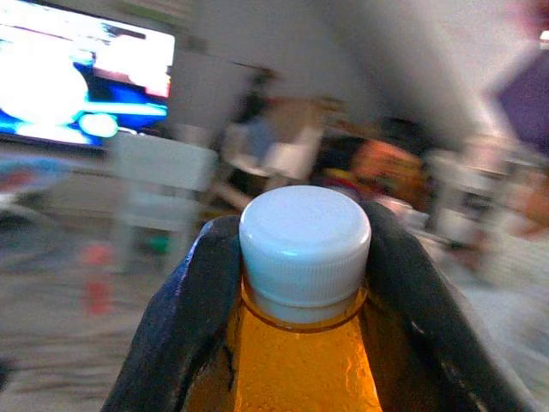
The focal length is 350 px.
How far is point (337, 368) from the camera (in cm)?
7.6
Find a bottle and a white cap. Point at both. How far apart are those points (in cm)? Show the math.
Bottle: pixel (302, 360), depth ≈ 7.4 cm
White cap: pixel (305, 235), depth ≈ 6.9 cm
Difference in the image plane ≈ 2.7 cm
Depth difference = 7.4 − 6.9 = 0.5 cm
Distance = √(difference in the image plane² + depth difference²) = √(2.7² + 0.5²) = 2.7 cm
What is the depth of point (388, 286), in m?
0.064
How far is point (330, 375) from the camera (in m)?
0.076
